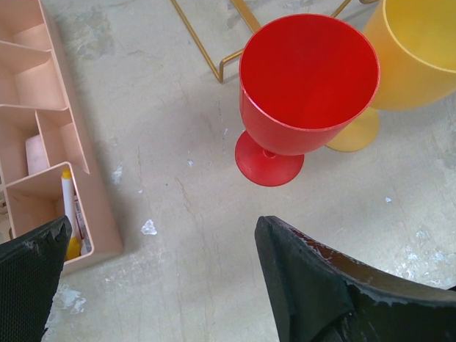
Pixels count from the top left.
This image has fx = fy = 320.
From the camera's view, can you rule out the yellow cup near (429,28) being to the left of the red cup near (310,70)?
Yes
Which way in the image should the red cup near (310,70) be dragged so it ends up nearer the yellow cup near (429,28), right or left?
Right
